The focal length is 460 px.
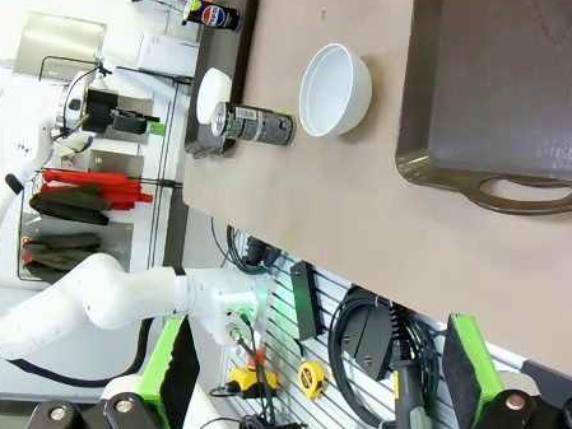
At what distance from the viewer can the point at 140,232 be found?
4.036 metres

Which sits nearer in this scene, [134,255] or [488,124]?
[488,124]

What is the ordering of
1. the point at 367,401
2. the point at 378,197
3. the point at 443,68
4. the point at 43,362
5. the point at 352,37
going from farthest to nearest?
the point at 43,362, the point at 367,401, the point at 352,37, the point at 378,197, the point at 443,68

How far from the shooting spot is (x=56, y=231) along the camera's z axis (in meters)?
3.656

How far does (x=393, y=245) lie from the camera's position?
0.475m

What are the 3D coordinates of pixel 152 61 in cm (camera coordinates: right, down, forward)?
(-111.2, -124.7, 355.6)

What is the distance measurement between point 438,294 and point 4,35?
3806 millimetres

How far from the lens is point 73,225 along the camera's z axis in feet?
12.267

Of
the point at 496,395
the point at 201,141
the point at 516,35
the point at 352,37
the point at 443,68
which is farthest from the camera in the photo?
the point at 201,141

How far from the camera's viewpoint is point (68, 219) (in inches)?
144.39

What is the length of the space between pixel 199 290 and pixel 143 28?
127.68 inches

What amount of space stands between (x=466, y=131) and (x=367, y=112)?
0.159 meters

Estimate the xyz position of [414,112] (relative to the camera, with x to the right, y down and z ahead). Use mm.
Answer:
(126, -100, 434)

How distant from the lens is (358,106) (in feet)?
1.621

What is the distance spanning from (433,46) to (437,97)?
0.178ft

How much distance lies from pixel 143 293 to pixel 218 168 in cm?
31.0

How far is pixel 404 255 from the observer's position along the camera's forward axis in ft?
1.498

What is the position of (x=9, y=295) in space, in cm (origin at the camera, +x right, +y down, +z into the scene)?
(-244.3, 73.3, 353.6)

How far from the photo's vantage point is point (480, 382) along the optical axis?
3.93 inches

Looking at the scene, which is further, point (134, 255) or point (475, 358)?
point (134, 255)

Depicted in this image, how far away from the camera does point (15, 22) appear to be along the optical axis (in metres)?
3.006

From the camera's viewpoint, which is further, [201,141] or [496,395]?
[201,141]

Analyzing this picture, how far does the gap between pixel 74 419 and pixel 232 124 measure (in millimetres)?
568
